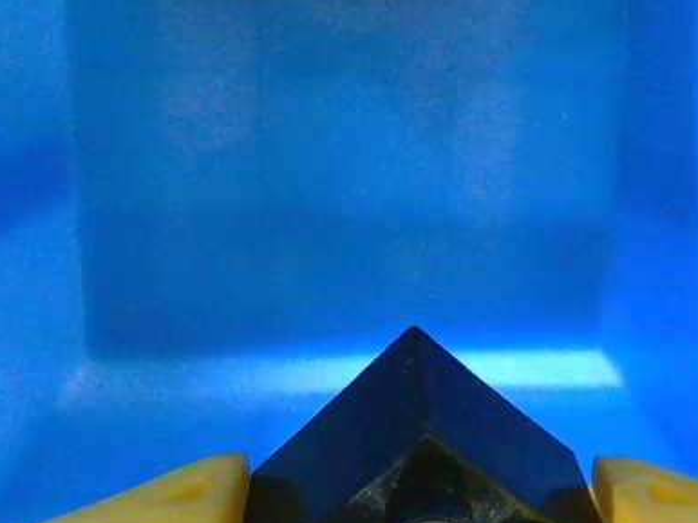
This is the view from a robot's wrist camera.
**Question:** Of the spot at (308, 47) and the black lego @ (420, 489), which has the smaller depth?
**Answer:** the black lego @ (420, 489)

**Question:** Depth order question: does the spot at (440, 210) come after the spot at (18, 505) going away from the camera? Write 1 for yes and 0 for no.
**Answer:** 1

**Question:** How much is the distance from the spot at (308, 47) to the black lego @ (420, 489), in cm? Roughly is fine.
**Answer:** 11 centimetres

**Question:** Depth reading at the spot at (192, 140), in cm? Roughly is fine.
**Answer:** 16 centimetres

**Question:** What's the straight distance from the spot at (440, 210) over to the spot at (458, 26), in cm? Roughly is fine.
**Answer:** 4 centimetres

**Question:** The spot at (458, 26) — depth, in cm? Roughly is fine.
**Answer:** 16 centimetres

